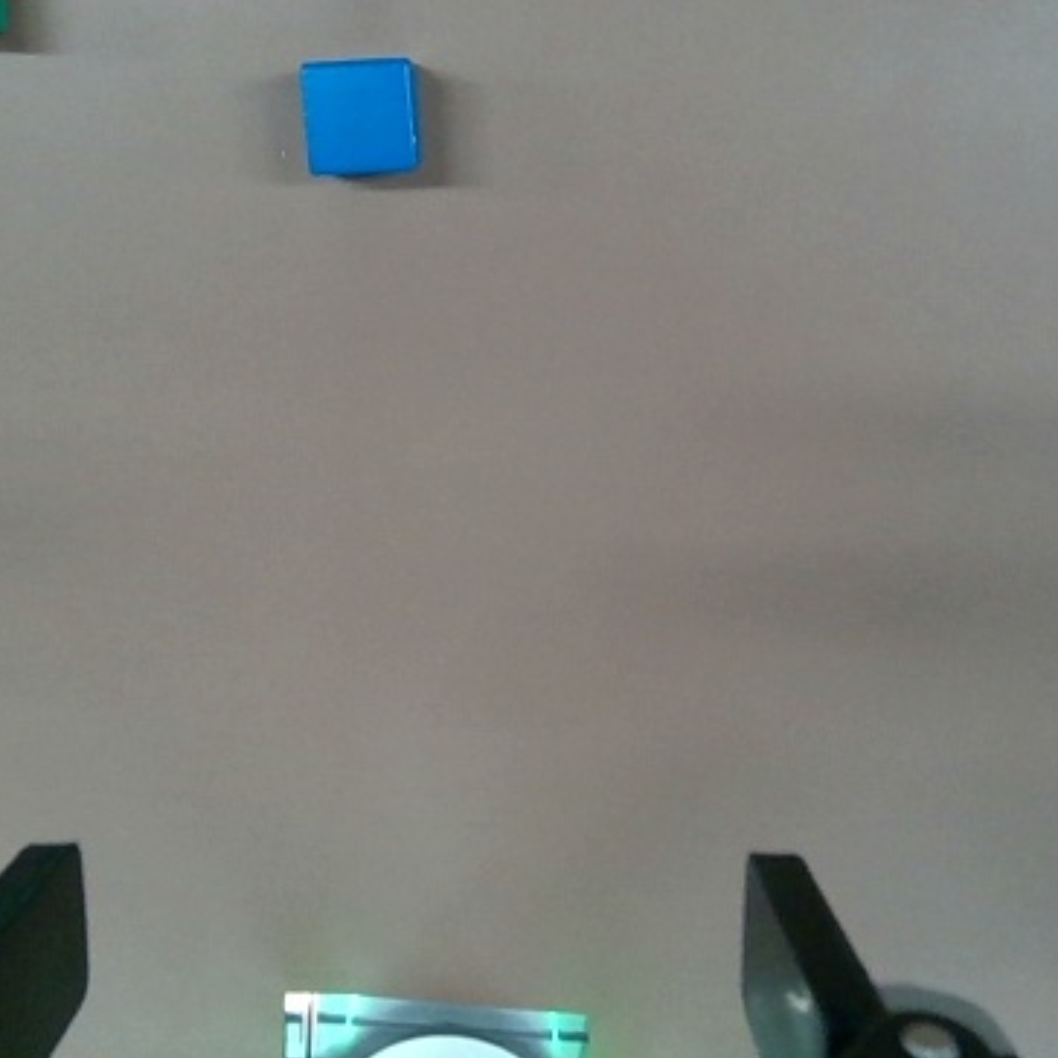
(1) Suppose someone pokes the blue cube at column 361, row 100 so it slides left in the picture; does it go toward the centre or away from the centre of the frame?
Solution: away from the centre
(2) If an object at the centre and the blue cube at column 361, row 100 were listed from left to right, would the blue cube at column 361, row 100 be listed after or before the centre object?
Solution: before
